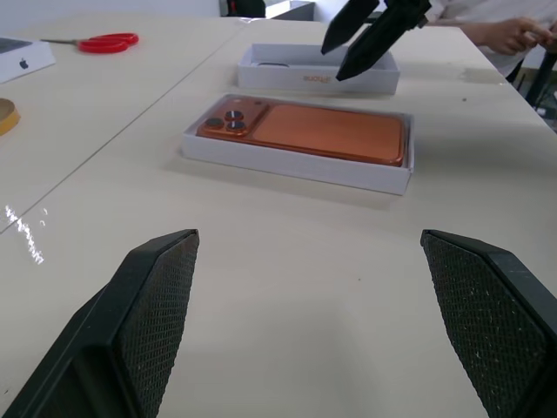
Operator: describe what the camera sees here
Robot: An orange phone sits in an open white box on a pale table, with another white box behind it, red-handled scissors and a roll of tape off to the left, black gripper jaws in front, and a person's hands at the upper right.
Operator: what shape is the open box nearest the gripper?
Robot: a shallow rectangle
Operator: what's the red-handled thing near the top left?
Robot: It's a pair of scissors.
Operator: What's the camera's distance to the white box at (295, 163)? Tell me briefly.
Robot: 248 mm.
